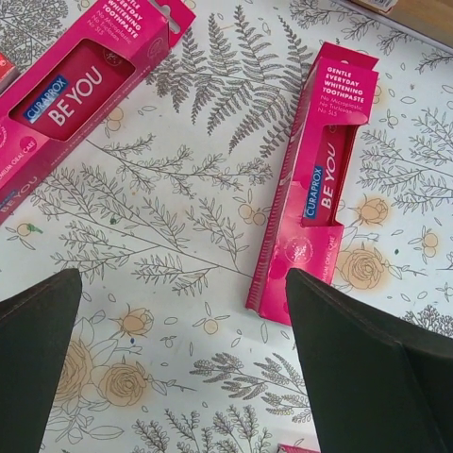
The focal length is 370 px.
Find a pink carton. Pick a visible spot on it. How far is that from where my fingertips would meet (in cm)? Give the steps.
Where the fingertips would meet: at (181, 278), depth ≈ 14.9 cm
Pink carton: at (303, 235), depth ≈ 20.8 cm
Ahead = object depth - fingertip depth = 20.8 - 14.9 = 5.9 cm
Right of the fingertips ≈ 6.8 cm
Down from the fingertips ≈ -1.6 cm
Straight-line distance = √(ahead² + right² + down²) = √(5.9² + 6.8² + (-1.6)²) = 9.1 cm
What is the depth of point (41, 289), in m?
0.118
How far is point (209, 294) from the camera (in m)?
0.236
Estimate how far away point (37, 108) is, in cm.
20.4
